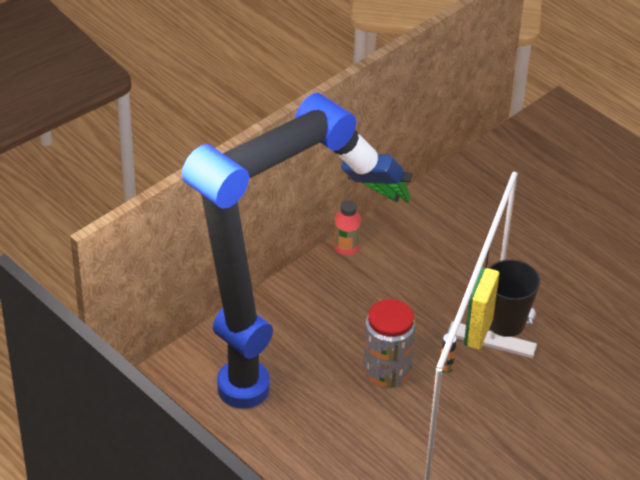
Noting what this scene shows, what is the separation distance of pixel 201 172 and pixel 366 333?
547 millimetres

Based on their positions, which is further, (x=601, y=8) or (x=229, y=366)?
(x=601, y=8)

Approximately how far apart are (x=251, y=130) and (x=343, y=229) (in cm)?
25.4

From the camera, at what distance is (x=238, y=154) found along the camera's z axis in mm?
2824

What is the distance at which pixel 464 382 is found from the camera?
324.9cm

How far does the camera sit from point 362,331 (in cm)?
332.8

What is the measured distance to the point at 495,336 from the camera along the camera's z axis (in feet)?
10.864

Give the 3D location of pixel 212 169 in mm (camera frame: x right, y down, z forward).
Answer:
(-163, -107, 2768)

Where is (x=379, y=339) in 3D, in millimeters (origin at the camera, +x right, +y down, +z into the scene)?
(102, 171, 3146)

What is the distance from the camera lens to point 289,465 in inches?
122.46

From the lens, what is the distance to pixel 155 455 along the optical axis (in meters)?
2.736

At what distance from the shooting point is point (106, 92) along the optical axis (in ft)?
13.132

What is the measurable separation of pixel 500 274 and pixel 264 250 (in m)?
0.720

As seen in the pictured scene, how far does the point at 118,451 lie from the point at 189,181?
1.427 feet

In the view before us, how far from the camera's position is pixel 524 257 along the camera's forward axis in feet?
11.383

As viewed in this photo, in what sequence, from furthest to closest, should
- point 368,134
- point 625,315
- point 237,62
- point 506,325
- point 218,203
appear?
point 237,62 > point 368,134 > point 625,315 > point 506,325 > point 218,203

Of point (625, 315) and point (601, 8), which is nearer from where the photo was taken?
point (625, 315)
